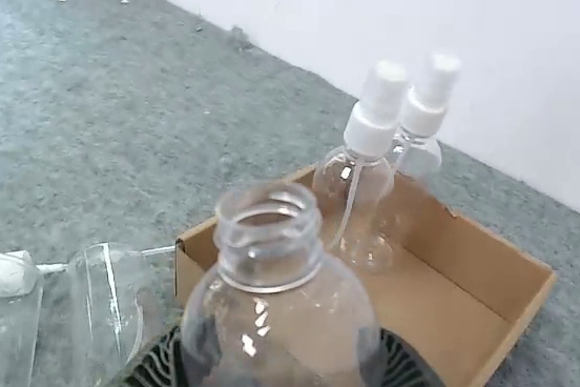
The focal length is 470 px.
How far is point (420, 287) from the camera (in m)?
0.32
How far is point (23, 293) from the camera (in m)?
0.26
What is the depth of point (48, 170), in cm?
33.1
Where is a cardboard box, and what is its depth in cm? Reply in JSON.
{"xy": [460, 293], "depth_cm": 32.0}
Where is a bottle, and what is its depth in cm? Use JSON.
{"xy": [281, 332], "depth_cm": 9.6}
